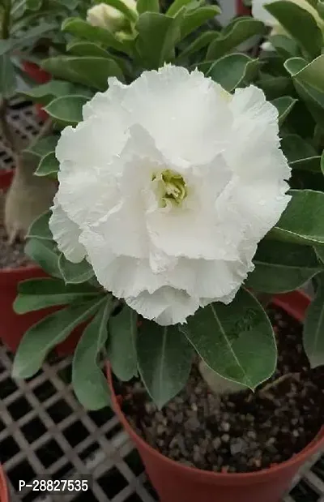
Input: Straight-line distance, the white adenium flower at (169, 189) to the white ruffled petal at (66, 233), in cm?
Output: I get 4.3 cm.
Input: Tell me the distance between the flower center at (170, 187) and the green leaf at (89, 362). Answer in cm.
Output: Looks like 11.9 cm.
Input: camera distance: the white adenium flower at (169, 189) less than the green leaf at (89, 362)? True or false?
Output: True.
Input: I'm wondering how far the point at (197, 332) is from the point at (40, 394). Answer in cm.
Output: Looks like 20.7 cm.
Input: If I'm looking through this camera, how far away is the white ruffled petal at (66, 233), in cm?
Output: About 32.4 cm.
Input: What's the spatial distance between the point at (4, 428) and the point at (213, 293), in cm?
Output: Somewhere around 24.1 cm.
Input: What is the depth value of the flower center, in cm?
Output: Somewhere near 30.3 cm.
